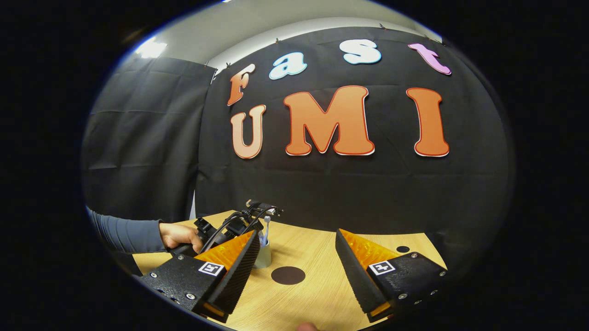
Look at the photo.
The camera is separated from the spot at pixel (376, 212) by 19 inches.
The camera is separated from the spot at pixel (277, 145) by 26 inches.
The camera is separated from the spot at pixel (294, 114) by 23 inches.
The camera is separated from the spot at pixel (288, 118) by 24 inches.
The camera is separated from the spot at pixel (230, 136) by 32 inches.
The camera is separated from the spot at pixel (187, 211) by 30 inches.
